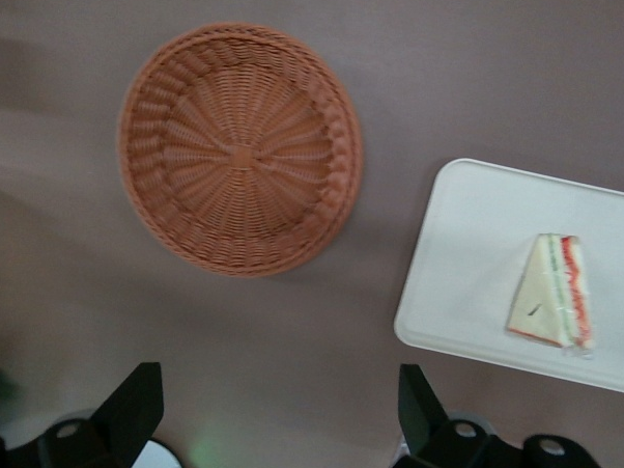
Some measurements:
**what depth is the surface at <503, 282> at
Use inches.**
Looks like 21.2 in.

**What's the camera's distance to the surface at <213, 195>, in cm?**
52.9 cm.

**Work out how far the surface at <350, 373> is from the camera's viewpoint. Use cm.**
Roughly 59.4 cm from the viewpoint.

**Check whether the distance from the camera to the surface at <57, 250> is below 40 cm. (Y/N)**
N

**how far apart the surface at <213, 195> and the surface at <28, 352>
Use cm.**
It comes to 41.3 cm.

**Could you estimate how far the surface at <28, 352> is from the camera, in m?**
The surface at <28, 352> sits about 0.634 m away.

